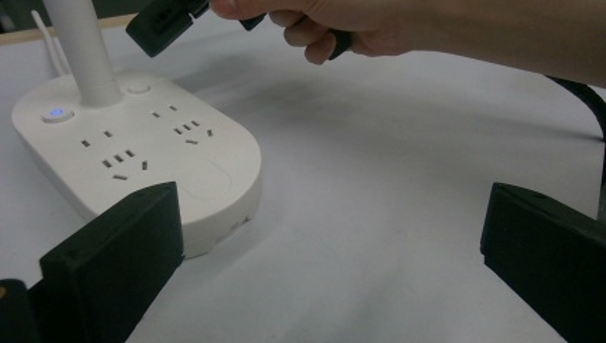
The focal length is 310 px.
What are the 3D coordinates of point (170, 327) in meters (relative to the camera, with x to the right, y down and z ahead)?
(-0.060, 0.071, 0.140)

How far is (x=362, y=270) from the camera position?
0.566ft

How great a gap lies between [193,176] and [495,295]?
17.9cm

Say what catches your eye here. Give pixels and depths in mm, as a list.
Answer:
- round button (136, 89): 221 mm

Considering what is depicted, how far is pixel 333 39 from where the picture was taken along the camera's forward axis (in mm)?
229

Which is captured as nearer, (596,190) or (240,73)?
(596,190)

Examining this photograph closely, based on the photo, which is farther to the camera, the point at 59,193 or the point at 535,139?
the point at 535,139

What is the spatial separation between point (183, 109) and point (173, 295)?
12.2 centimetres

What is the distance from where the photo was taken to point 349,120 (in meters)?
0.283

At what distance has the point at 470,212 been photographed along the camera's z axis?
21.6 cm

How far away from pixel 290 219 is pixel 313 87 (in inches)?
6.87

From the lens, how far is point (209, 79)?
0.310 m

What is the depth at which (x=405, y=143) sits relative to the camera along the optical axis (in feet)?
0.876

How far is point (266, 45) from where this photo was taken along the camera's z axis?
15.24 inches

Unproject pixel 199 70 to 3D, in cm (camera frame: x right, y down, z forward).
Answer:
(-10.8, -10.5, 32.1)

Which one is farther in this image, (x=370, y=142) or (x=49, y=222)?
(x=370, y=142)

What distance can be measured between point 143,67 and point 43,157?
17.7 centimetres

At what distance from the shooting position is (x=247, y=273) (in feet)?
0.537
